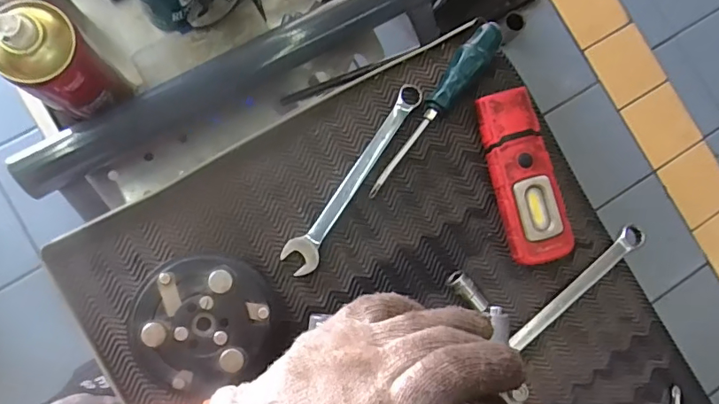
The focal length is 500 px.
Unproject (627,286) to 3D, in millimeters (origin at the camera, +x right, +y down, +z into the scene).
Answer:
(262, 83, 487)

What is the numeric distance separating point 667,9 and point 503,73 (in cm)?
129.1

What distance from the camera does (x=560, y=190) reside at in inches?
17.89

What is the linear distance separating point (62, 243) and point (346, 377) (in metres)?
0.302

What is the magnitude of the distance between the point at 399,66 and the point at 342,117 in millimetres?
76

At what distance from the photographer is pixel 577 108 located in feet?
4.441

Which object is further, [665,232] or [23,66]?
[665,232]

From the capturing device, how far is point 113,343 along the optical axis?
41.1 centimetres

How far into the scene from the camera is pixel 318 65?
21.02 inches

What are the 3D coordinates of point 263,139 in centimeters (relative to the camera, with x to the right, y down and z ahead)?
(-8.6, -5.6, 44.9)

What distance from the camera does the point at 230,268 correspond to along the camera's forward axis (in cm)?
40.0

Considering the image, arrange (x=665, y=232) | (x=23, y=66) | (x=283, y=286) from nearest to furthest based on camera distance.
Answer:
1. (x=23, y=66)
2. (x=283, y=286)
3. (x=665, y=232)

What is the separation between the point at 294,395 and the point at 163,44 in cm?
39.9

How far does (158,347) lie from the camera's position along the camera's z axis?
1.242ft

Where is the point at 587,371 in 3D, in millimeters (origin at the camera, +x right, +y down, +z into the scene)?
(218, 162, 477)

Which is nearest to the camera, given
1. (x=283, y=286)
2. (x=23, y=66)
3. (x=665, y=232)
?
(x=23, y=66)

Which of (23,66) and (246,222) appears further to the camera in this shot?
(246,222)

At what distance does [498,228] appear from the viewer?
47.3 cm

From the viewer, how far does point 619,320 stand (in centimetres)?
48.4

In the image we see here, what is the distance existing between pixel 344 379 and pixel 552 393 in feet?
1.035

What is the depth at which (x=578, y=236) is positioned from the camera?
0.486m

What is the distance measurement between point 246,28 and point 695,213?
56.62 inches

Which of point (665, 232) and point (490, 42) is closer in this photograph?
point (490, 42)
